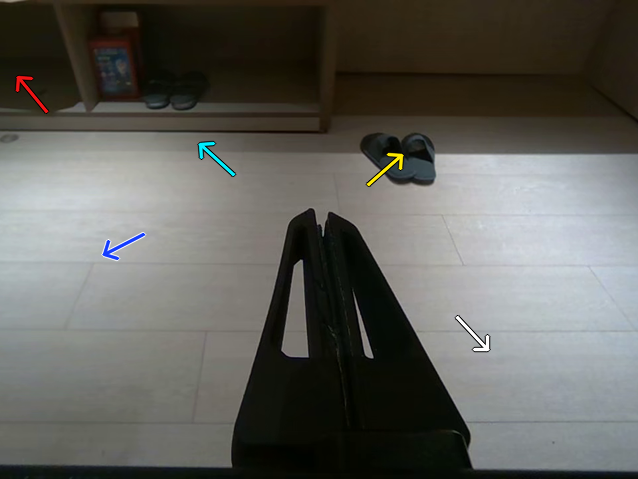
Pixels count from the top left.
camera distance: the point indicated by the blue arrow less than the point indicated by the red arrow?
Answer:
yes
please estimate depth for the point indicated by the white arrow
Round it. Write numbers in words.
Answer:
ninety centimetres
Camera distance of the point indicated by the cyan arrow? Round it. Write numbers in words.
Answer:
one hundred forty-one centimetres
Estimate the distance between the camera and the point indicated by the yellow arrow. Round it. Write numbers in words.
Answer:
one hundred thirty-eight centimetres
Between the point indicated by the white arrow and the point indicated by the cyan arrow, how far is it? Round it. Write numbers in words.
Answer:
one hundred five centimetres
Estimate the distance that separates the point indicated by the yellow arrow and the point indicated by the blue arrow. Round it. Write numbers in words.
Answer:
ninety-two centimetres
